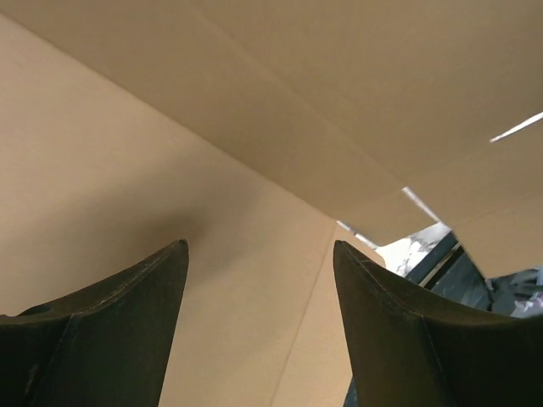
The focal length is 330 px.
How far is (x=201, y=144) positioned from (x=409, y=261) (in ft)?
0.751

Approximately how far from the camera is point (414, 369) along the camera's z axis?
63mm

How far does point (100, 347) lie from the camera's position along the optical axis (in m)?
0.075

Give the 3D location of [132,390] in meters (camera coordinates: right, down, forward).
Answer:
(-0.039, 0.051, 0.091)

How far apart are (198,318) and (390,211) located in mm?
163

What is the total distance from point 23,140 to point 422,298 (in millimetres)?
193

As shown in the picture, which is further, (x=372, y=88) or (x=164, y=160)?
(x=164, y=160)

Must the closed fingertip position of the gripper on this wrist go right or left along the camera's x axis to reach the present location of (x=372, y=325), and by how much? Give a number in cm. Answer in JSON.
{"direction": "right", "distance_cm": 3.3}

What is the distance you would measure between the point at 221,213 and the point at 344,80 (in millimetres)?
112

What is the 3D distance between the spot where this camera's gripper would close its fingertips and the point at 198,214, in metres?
0.078

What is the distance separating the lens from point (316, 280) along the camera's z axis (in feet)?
0.864

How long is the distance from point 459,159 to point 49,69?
24.1 centimetres

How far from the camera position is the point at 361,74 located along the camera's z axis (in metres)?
0.166

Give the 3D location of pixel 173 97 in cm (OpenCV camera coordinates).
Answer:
(-5.8, -6.4, 19.3)

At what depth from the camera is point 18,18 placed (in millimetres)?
164

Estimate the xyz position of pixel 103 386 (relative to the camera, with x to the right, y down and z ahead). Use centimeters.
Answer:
(-4.0, 4.2, 7.6)

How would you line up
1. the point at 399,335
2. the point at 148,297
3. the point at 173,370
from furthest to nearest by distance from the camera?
1. the point at 173,370
2. the point at 148,297
3. the point at 399,335

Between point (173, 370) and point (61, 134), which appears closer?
point (61, 134)

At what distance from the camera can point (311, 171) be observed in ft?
0.757

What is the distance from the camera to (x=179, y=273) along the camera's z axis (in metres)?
0.134

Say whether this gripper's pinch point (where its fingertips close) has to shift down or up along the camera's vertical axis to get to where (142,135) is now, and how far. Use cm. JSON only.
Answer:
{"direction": "up", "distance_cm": 6.2}

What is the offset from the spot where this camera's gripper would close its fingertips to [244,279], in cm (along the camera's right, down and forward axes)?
(-1.4, 3.1, 8.1)

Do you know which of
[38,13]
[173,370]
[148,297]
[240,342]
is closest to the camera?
[148,297]

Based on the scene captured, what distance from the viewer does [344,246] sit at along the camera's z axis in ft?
0.445

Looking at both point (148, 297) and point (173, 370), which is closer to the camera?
point (148, 297)

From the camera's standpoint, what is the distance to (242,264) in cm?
22.9

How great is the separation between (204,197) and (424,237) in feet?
0.775
